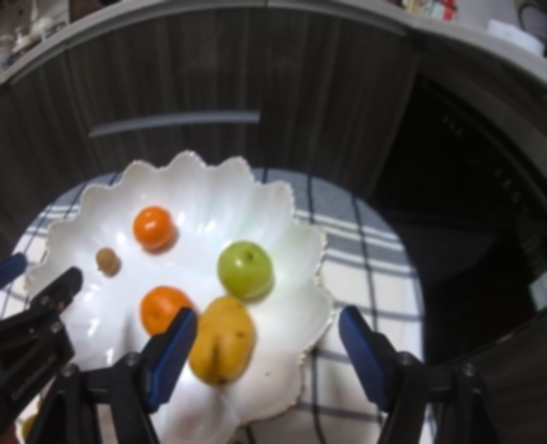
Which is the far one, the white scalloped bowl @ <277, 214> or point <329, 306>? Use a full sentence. For the white scalloped bowl @ <277, 214> versus point <329, 306>, the deeper object is the white scalloped bowl @ <277, 214>.
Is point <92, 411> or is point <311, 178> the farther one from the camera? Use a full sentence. Between point <92, 411> and point <311, 178>, the greater distance from the camera belongs to point <311, 178>.
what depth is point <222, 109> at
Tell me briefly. Point <222, 109> has a depth from the camera of 623 mm.
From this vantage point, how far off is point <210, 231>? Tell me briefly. The image puts point <210, 231> at a depth of 258 mm.
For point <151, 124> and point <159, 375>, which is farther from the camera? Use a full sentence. Depth comparison of point <151, 124> and point <159, 375>: the farther is point <151, 124>.
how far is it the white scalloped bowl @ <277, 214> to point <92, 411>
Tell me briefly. Straight-line distance, the white scalloped bowl @ <277, 214> to point <92, 411>: 207 mm.
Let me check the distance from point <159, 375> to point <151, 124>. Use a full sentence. The vector from point <159, 375> to point <151, 124> has a length of 744 mm.
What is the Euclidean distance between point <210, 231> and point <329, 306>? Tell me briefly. The distance from point <210, 231> to point <329, 306> is 159 mm.
